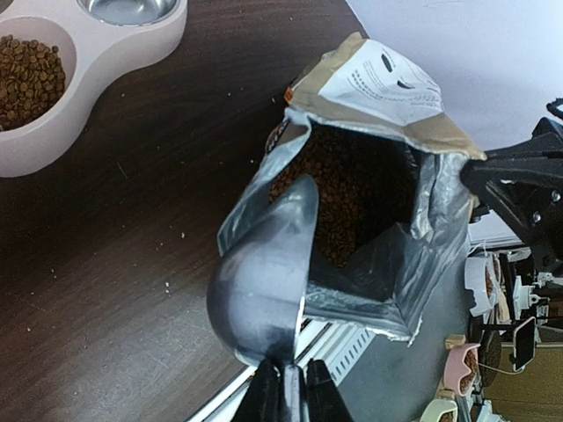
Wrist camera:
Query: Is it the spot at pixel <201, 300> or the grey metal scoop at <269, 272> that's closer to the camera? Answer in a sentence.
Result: Pretty sure it's the grey metal scoop at <269, 272>.
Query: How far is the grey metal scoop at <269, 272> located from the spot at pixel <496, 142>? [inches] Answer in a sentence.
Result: My estimate is 28.3 in.
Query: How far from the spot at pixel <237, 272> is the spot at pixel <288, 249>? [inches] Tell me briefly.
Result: About 0.7 in, straight-line.
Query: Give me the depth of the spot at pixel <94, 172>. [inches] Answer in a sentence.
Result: It's 9.2 in away.
